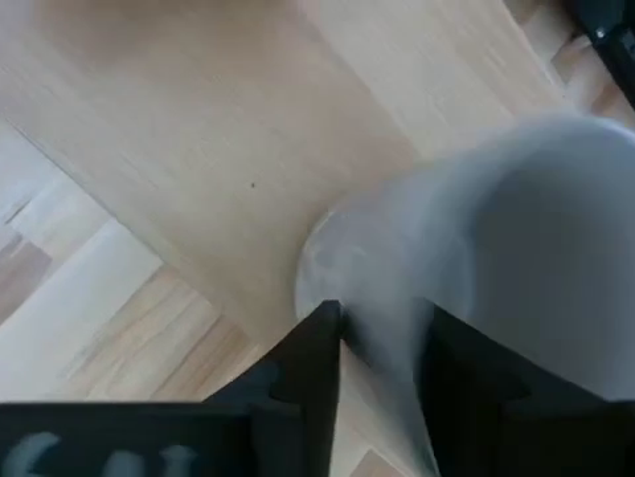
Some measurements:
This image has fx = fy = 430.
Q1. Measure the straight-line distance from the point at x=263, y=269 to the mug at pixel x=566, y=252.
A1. 10.8 cm

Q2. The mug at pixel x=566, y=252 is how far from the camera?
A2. 14.2 cm

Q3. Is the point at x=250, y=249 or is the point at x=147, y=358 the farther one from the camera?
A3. The point at x=147, y=358

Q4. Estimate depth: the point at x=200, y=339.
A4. 29.9 cm

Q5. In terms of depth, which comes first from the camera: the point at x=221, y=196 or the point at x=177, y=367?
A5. The point at x=221, y=196

